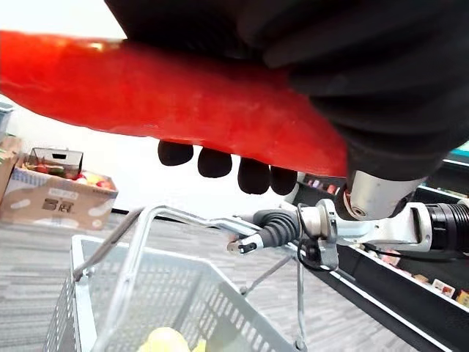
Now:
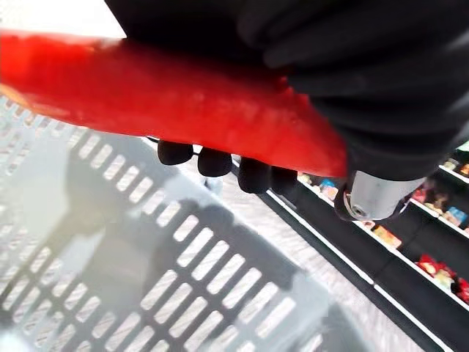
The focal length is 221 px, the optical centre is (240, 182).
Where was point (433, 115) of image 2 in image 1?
on the gripper
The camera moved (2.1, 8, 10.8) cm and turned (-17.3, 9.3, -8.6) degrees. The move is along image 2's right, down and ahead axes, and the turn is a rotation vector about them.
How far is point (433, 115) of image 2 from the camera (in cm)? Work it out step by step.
Match in image 1: it moves with the camera, so can't triangulate
Depth by eye ≈ 5.0 cm
